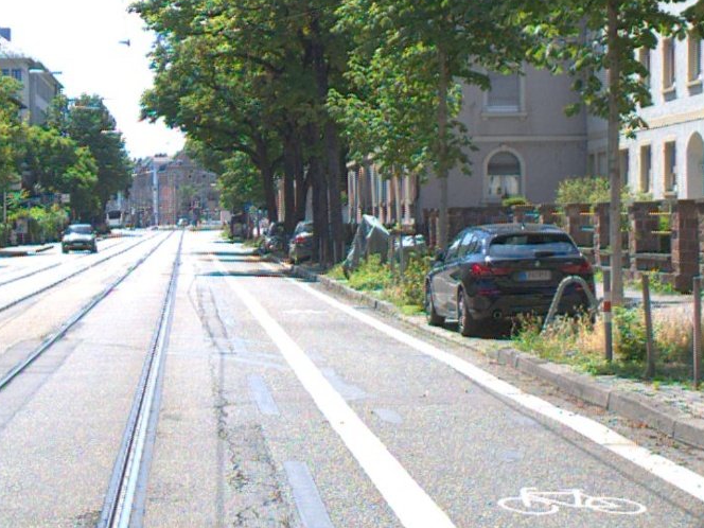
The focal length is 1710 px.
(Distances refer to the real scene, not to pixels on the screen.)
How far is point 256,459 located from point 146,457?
0.67 meters

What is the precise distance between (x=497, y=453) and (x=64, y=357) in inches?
321

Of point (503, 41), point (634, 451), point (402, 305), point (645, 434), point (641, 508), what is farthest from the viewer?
point (503, 41)

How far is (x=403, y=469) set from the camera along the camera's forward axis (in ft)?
33.2

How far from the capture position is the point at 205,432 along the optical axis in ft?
38.8

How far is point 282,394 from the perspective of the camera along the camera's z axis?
14.3 metres

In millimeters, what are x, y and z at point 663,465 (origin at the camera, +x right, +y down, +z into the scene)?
(1867, 1158, 10530)

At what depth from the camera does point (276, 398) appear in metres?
14.0

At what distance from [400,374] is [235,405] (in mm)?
3295

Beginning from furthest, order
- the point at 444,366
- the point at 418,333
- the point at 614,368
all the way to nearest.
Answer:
the point at 418,333, the point at 444,366, the point at 614,368

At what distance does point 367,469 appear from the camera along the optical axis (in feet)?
33.2

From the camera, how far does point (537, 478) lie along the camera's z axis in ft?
32.2

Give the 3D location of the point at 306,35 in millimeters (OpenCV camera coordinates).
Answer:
(-1480, -7141, 56030)

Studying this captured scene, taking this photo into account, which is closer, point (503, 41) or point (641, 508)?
point (641, 508)

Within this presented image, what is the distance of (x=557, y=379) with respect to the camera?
53.6 feet

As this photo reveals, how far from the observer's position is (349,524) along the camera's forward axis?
8.32 meters

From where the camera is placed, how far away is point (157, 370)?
54.2 feet

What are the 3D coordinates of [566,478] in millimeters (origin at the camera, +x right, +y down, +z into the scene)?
(1213, 1160, 9888)

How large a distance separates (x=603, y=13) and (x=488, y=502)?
11.2 m

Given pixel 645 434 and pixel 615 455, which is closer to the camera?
pixel 615 455

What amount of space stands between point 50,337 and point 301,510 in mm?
13216

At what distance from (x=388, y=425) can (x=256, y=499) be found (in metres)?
3.19
